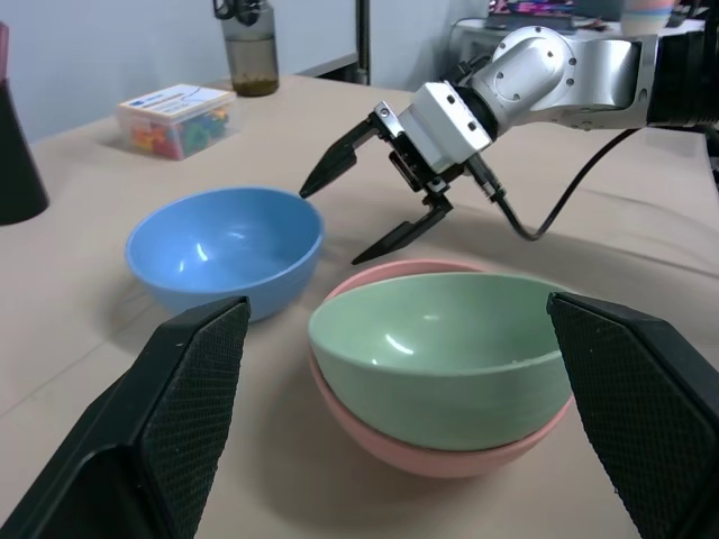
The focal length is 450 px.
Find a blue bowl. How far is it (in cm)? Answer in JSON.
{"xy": [248, 241], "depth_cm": 38.0}
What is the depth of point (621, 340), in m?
0.074
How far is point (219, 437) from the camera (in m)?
0.080
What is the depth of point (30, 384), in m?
0.289
